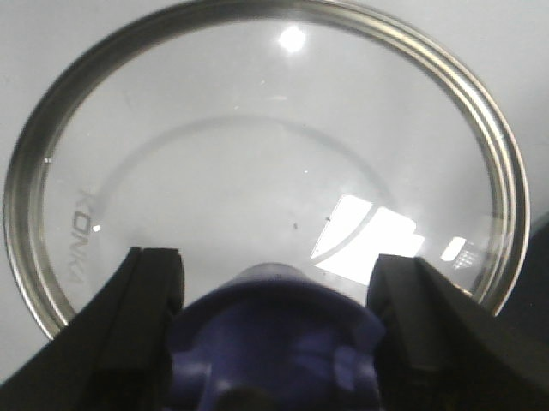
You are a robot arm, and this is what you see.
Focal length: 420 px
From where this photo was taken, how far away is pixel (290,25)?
approx. 7.7 inches
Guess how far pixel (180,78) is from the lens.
approx. 7.9 inches
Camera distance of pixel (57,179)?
approx. 8.0 inches
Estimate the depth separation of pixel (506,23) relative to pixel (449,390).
approx. 4.6 inches
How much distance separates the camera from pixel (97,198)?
approx. 8.2 inches
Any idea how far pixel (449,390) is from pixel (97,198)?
approx. 7.1 inches
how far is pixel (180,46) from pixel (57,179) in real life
approx. 3.4 inches
